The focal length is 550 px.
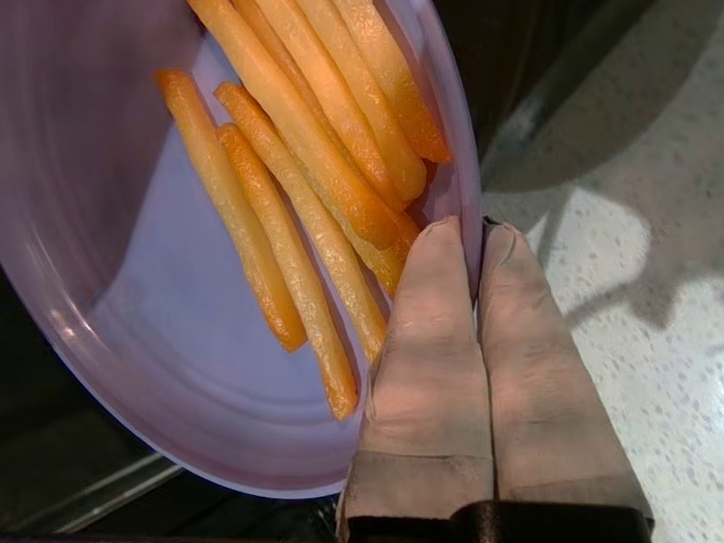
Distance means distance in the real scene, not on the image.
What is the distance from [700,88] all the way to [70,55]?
20.1 centimetres

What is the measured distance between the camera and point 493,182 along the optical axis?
0.226m

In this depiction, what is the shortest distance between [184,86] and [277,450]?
118mm

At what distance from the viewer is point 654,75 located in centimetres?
17.0

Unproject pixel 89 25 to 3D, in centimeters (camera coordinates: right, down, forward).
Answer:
(-8.6, -7.8, 18.3)

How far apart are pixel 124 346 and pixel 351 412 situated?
94 mm

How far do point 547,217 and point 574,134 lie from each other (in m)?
0.034

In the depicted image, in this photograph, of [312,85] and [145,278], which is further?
[145,278]

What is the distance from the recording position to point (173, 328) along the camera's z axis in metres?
0.205

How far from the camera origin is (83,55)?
188 mm

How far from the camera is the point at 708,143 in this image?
164mm

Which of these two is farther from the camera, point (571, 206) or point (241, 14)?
point (571, 206)

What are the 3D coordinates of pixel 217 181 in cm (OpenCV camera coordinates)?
(-4.2, -2.6, 16.7)

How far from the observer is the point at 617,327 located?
205 millimetres

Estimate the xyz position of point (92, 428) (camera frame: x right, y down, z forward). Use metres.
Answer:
(-0.128, 0.075, 0.277)

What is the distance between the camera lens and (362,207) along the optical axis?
0.443ft

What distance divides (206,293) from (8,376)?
0.441ft

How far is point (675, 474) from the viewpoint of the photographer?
20.4 centimetres

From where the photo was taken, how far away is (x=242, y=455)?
0.183 meters

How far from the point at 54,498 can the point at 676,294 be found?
275mm

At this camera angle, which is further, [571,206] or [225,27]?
[571,206]
